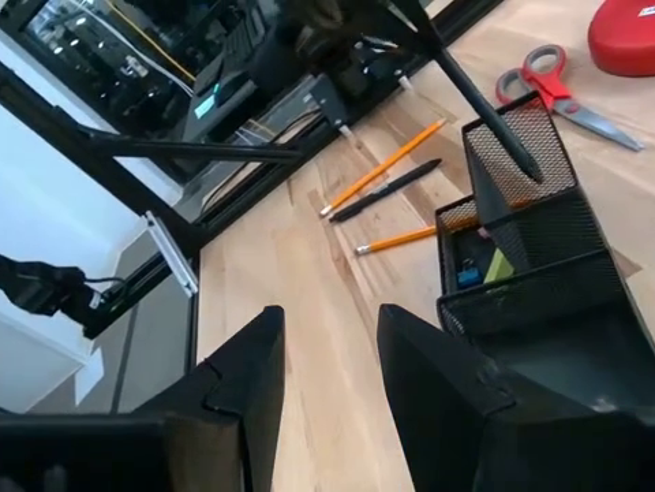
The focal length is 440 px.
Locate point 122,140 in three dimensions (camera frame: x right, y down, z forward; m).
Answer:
(-0.299, -0.154, 0.623)

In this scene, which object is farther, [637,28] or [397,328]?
[637,28]

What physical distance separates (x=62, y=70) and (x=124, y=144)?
3.208m

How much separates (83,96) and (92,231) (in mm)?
1042

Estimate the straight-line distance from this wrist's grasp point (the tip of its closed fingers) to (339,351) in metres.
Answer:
0.303

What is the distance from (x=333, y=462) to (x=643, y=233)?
0.269 m

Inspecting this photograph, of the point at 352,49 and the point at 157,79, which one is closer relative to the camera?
the point at 352,49

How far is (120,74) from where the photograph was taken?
3.251m

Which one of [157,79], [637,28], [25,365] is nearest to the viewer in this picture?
[637,28]

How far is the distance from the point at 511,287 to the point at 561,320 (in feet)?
0.148

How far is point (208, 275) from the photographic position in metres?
0.661

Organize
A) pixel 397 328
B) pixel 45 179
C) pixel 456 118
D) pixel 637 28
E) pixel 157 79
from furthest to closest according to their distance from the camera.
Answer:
pixel 157 79, pixel 45 179, pixel 456 118, pixel 637 28, pixel 397 328

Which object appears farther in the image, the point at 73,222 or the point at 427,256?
the point at 73,222

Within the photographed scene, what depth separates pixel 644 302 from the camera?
27.9cm

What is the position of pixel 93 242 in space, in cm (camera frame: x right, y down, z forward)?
(-172.7, -2.5, 313.8)

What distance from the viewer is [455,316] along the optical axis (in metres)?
0.311

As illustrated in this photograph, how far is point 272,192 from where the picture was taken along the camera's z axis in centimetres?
70.0

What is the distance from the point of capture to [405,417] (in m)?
0.089

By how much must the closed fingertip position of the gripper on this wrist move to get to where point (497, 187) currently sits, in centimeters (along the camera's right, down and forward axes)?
(11.2, -5.8, 20.0)

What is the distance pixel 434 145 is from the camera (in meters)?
0.512

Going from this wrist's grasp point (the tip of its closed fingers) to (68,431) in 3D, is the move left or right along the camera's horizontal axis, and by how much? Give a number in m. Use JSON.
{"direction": "left", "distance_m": 0.022}

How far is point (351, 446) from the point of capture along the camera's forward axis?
0.335 metres

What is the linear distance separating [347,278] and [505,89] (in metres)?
0.267

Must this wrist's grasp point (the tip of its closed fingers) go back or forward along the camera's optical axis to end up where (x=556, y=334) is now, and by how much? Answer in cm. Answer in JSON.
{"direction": "forward", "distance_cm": 18.7}

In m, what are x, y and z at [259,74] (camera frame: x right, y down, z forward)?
(-0.050, -0.126, 0.322)

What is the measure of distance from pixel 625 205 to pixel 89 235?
3399 millimetres

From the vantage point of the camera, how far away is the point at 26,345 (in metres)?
2.642
